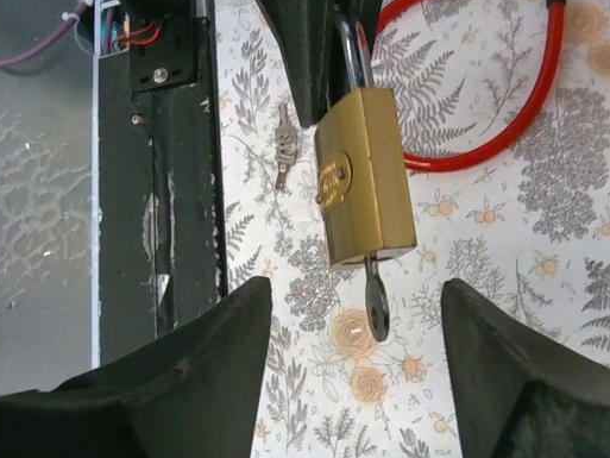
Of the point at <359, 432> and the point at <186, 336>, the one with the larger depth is the point at <359, 432>.
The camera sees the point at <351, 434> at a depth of 40.5 cm.
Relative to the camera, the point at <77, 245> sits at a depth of 51.5 cm.
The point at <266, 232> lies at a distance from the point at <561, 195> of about 25.0 cm.
